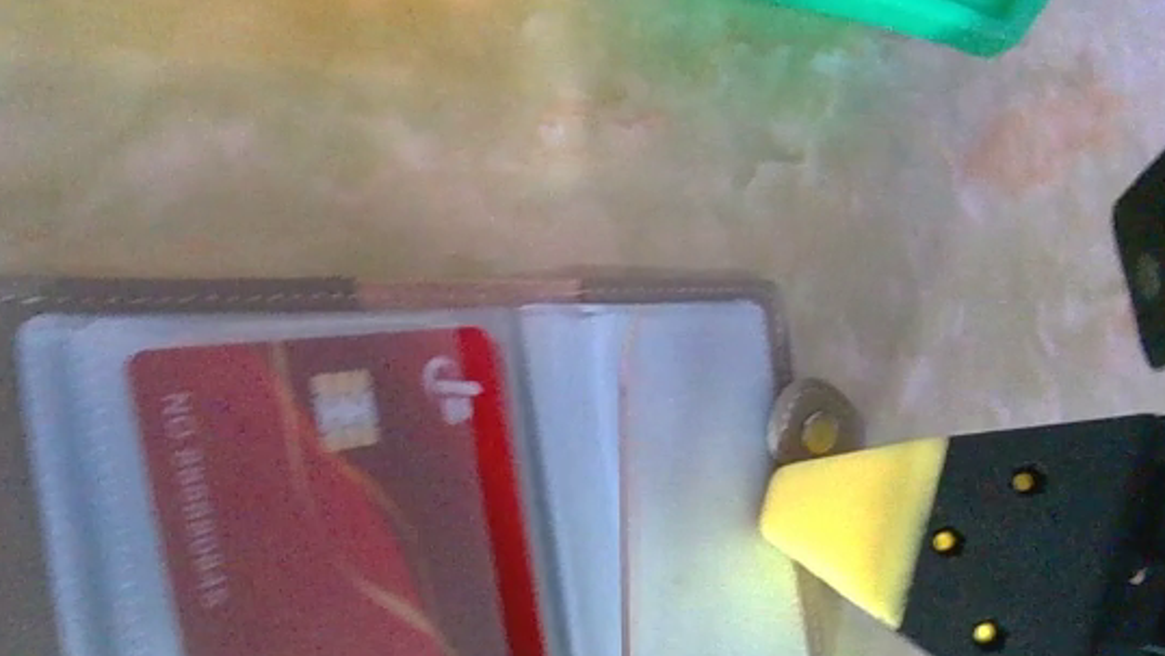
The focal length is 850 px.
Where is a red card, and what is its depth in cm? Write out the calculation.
Position in the image: (336, 470)
Edge pixels: (182, 631), (526, 564)
Apparent size = sqrt((526 - 182)^2 + (631 - 564)^2) = 350 px
Real size ≈ 5.2 cm
Depth = focal length * real size / apparent size = 850 * 5.2 / 350 = 12.6 cm
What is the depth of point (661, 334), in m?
0.170
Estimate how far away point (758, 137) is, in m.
0.202
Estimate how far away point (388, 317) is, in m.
0.131
